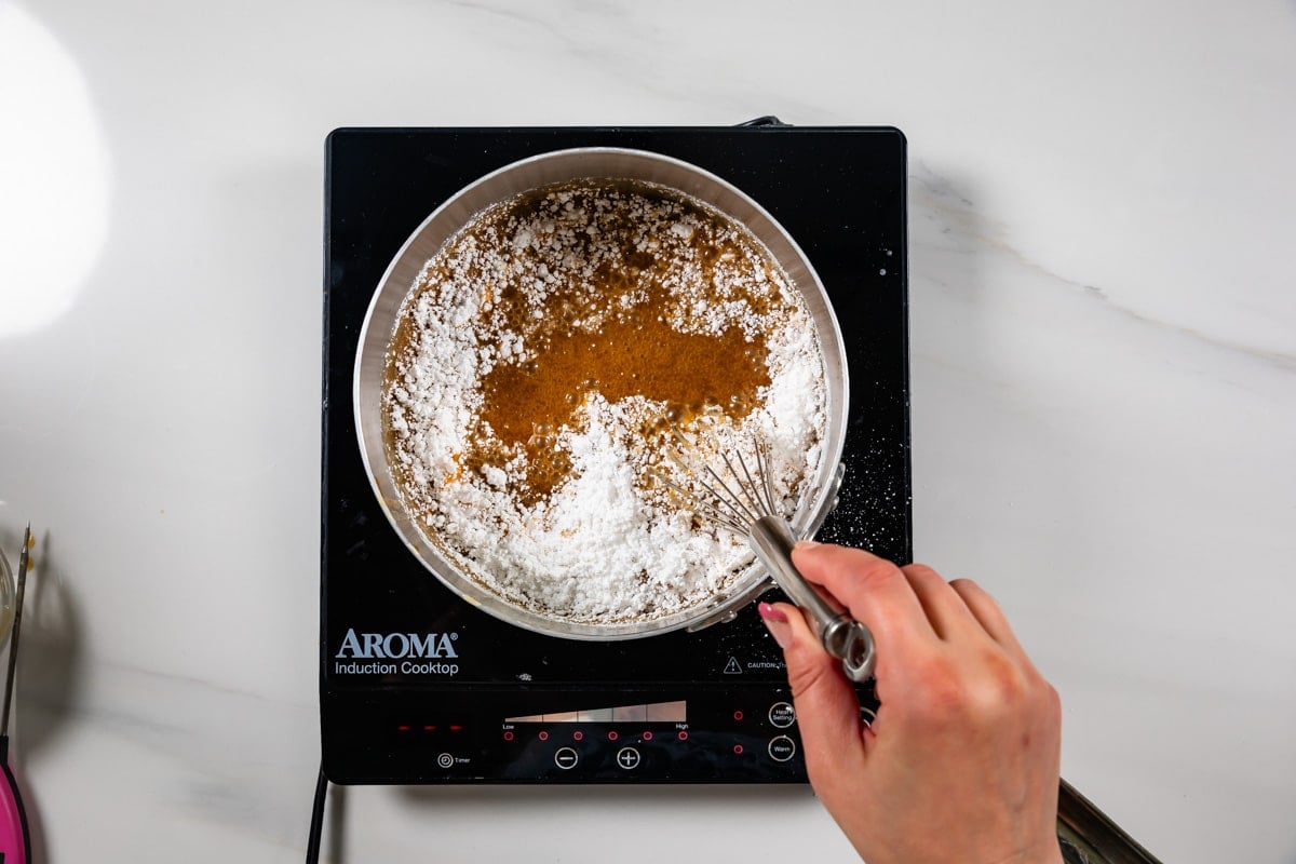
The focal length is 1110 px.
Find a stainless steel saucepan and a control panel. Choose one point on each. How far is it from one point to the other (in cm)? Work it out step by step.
Stainless steel saucepan: at (525, 183), depth ≈ 55.7 cm
Control panel: at (571, 738), depth ≈ 55.9 cm
Offset across the image ≈ 27.9 cm
Depth offset = 55.9 − 55.7 = 0.2 cm
Distance = √(offset across the image² + depth offset²) = √(27.9² + 0.2²) = 27.9 cm
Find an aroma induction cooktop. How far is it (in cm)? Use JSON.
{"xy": [549, 686], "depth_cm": 55.5}
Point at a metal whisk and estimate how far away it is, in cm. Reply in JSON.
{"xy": [769, 541], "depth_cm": 45.1}
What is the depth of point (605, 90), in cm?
61.5
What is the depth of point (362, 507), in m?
0.555
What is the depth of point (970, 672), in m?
0.401
